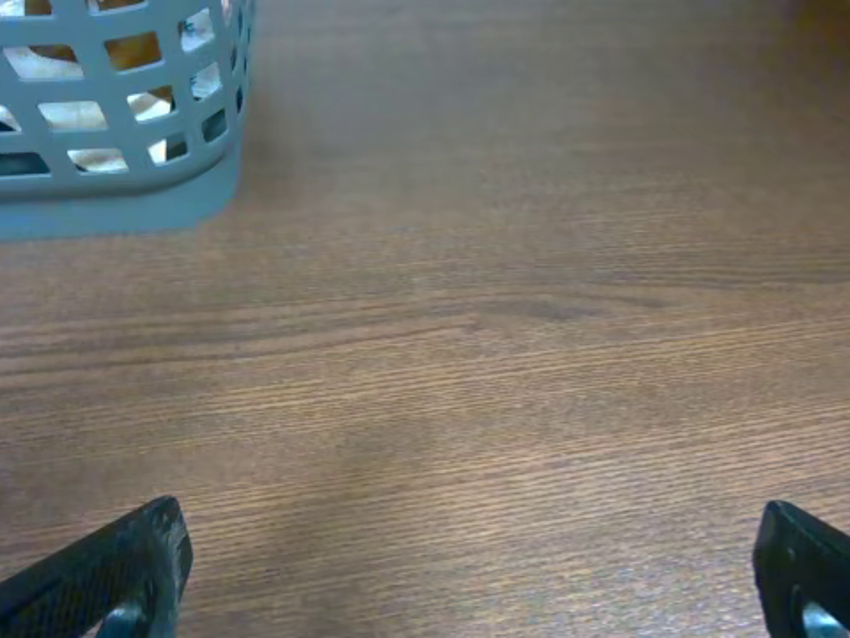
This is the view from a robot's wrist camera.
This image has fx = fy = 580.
- What is the vertical displacement of the basket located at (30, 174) from the gripper axis in the tool frame? Measure in cm. Leave out the unit. Positive means down.
= -2.5
- For the next grasp on the basket, shift left or shift right?
= left
- Along the approach vector, what's the offset from the TCP to the basket? Measure in cm. Leave out the unit.
= 18.1
